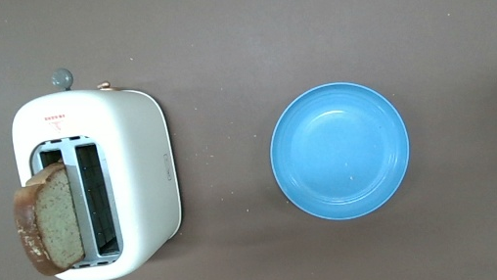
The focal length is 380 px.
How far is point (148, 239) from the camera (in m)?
0.450
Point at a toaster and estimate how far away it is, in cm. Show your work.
Position in the image: (108, 134)
Edge pixels: (81, 90), (118, 277)
Apparent size = sqrt((118 - 81)^2 + (277 - 90)^2) = 191 px
Physical size: about 21.5 cm
Distance = focal length * physical size / apparent size = 380 * 21.5 / 191 = 42.8 cm
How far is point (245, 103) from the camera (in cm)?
56.4
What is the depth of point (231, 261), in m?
0.599
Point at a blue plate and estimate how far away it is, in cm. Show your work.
Position in the image: (340, 139)
Edge pixels: (290, 200), (388, 102)
Apparent size = sqrt((388 - 290)^2 + (200 - 102)^2) = 139 px
Physical size: about 19.9 cm
Distance = focal length * physical size / apparent size = 380 * 19.9 / 139 = 54.4 cm
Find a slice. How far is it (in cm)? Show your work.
Position in the image: (47, 222)
Edge pixels: (36, 175), (58, 273)
Apparent size = sqrt((58 - 36)^2 + (273 - 175)^2) = 100 px
Physical size: about 10.3 cm
Distance = focal length * physical size / apparent size = 380 * 10.3 / 100 = 39.1 cm
